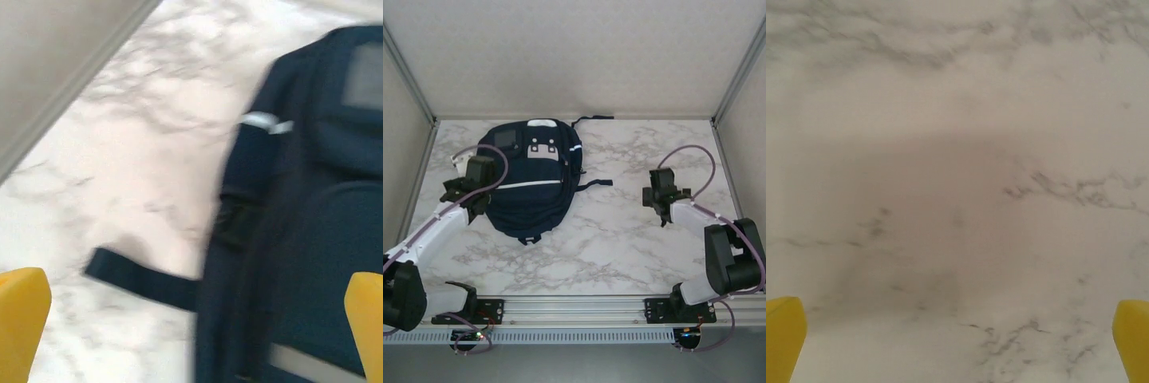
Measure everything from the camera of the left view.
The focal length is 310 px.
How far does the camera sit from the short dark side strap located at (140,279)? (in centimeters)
The short dark side strap located at (140,279) sits about 25.4 cm away.

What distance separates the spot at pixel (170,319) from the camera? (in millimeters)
Roughly 243 mm.

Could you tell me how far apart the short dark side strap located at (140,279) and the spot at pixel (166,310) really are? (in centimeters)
My estimate is 3.2 cm.

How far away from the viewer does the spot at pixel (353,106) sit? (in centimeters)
Depth: 24.0 cm.

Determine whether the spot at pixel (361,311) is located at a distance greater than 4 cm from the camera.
yes

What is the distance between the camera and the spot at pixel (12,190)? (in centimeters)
Its depth is about 30.3 cm.

